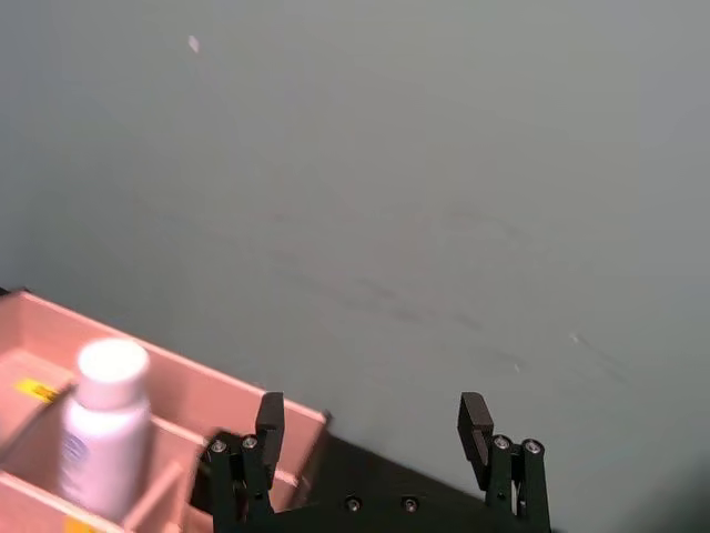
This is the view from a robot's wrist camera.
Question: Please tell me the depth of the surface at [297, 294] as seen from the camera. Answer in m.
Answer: 0.476

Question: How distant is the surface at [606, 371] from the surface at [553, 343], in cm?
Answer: 5.6

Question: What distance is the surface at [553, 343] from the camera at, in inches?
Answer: 16.7

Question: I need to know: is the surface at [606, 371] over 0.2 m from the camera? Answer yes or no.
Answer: yes

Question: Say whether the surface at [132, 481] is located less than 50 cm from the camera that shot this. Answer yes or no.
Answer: yes

